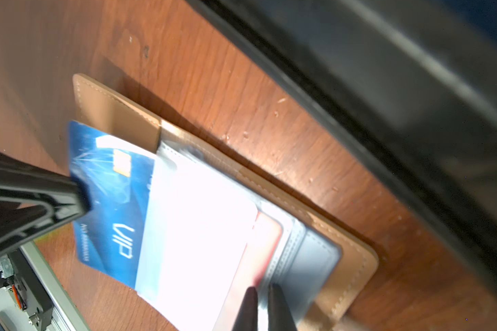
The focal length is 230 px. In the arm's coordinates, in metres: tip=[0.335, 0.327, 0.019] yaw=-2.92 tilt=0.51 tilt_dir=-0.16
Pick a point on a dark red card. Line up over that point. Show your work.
Dark red card: at (268, 241)
Spot straight below the gripper: (272, 282)
Offset right in the picture ≈ 0.000 m
Offset up in the picture ≈ 0.023 m
Picture right, in the arm's axes = (cos(yaw), sin(yaw)) = (cos(-2.92), sin(-2.92)) = (-0.976, -0.220)
Picture up, in the arm's axes = (-sin(yaw), cos(yaw)) = (0.220, -0.976)
Move = offset right × picture right + offset up × picture up = 0.000 × (-0.976, -0.220) + 0.023 × (0.220, -0.976) = (0.005, -0.022) m
New position = tip + move = (0.335, 0.327) + (0.005, -0.022) = (0.340, 0.305) m
Length of the move = √(0.005² + (-0.022)²) = 0.023 m
Lined up to begin with (within 0.02 m)? 0.023 ≥ 0.02, so no
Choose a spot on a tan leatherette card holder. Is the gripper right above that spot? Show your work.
Tan leatherette card holder: at (115, 113)
Spot straight below the gripper: (272, 282)
Offset right in the picture ≈ -0.087 m
Offset up in the picture ≈ 0.067 m
Picture right, in the arm's axes = (cos(yaw), sin(yaw)) = (cos(-2.92), sin(-2.92)) = (-0.976, -0.220)
Picture up, in the arm's axes = (-sin(yaw), cos(yaw)) = (0.220, -0.976)
Move = offset right × picture right + offset up × picture up = -0.087 × (-0.976, -0.220) + 0.067 × (0.220, -0.976) = (0.100, -0.046) m
New position = tip + move = (0.335, 0.327) + (0.100, -0.046) = (0.435, 0.281) m
Length of the move = √(0.100² + (-0.046)²) = 0.110 m
Lined up (within 0.02 m)? 0.110 ≥ 0.02, so no
